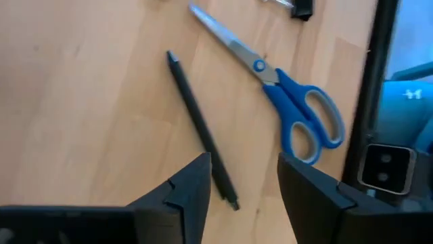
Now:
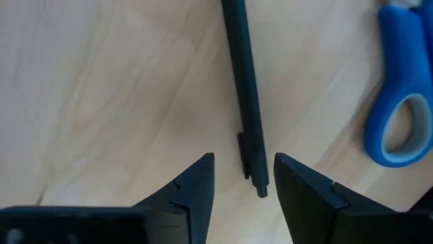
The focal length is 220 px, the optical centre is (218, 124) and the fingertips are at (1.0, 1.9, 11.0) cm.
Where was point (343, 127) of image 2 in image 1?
[270, 152]
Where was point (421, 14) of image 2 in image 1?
[281, 86]
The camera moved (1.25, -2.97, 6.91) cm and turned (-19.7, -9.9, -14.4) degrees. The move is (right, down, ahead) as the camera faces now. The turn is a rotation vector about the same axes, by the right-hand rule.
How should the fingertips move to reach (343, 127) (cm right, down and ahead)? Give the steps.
In image 1: (270, 152)
Lens distortion: small
Without the rotation = (270, 152) rotated by (19.7, 9.9, 14.4) degrees = (313, 94)
Parallax in y = 94 - 127 = -33 px
Pixels from centre = 94 - 124 = -30 px
Depth = (focal length * move down - pixels from centre * move ahead) / parallax = (220 * (-2.97) - (-30) * 6.91) / (-33) = (-653.4 - (-207.3)) / (-33) = -446.1 / (-33) = 13.5 cm
Right of the camera = (x - centre x) * depth / focal length = (343 - 218) * 13.5 / 220 = 7.7 cm
Down from the camera = (y - centre y) * depth / focal length = (127 - 124) * 13.5 / 220 = 0.2 cm
Offset = (right, down, depth) - fingertips = (7.7, 0.2, 13.5) - (1.0, 1.9, 11.0) = (6.7, -1.7, 2.5) cm
Is that point where the fingertips would close? no
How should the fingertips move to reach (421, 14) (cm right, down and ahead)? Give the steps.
In image 1: (281, 86)
Lens distortion: small
Without the rotation = (281, 86) rotated by (19.7, 9.9, 14.4) degrees = (356, 21)
Parallax in x = 356 - 421 = -65 px
Pixels from centre = 356 - 218 = 138 px
Depth = (focal length * move right - pixels from centre * move ahead) / parallax = (220 * 1.25 - 138 * 6.91) / (-65) = (275 - 953.58) / (-65) = -678.58 / (-65) = 10.4 cm
Right of the camera = (x - centre x) * depth / focal length = (421 - 218) * 10.4 / 220 = 9.6 cm
Down from the camera = (y - centre y) * depth / focal length = (14 - 124) * 10.4 / 220 = -5.2 cm
Offset = (right, down, depth) - fingertips = (9.6, -5.2, 10.4) - (1.0, 1.9, 11.0) = (8.6, -7.1, -0.6) cm
Is that point where the fingertips would close? no
